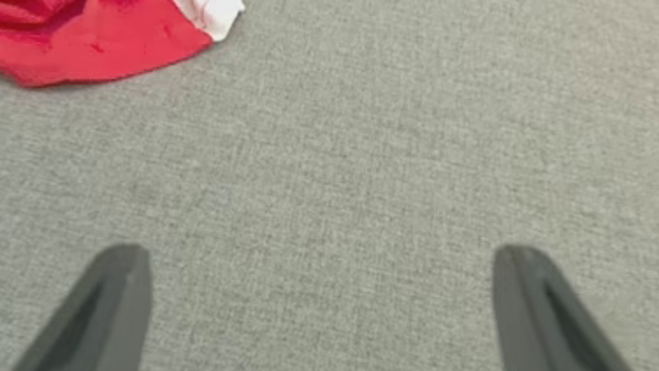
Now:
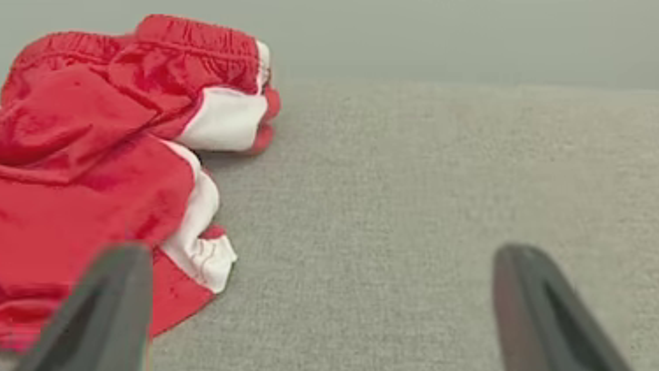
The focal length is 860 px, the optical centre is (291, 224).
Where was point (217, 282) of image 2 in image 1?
[217, 28]
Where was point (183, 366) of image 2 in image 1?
[165, 113]
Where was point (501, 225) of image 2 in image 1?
[547, 36]
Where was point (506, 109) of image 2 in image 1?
out of view
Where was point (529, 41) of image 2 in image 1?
out of view
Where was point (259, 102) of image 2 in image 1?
out of view
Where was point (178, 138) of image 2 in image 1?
out of view
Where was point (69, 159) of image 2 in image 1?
out of view
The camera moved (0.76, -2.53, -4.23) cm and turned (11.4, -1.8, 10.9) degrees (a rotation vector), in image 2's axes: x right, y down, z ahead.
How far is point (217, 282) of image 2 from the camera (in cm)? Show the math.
Same point in image 1: (217, 28)
Lens distortion: small
Corrected for the turn = (217, 28) rotated by (-11.4, 1.8, -10.9) degrees = (227, 216)
Parallax in y = 216 - 282 = -66 px
Pixels from centre = 216 - 224 = -8 px
Depth = (focal length * move down - pixels from centre * move ahead) / parallax = (860 * (-2.53) - (-8) * (-4.23)) / (-66) = (-2175.8 - 33.84) / (-66) = -2209.64 / (-66) = 33.5 cm
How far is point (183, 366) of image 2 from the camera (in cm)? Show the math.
Same point in image 1: (165, 113)
Lens distortion: small
Corrected for the turn = (165, 113) rotated by (-11.4, 1.8, -10.9) degrees = (190, 307)
Parallax in y = 307 - 366 = -59 px
Pixels from centre = 307 - 224 = 83 px
Depth = (focal length * move down - pixels from centre * move ahead) / parallax = (860 * (-2.53) - 83 * (-4.23)) / (-59) = (-2175.8 - (-351.09)) / (-59) = -1824.71 / (-59) = 30.9 cm
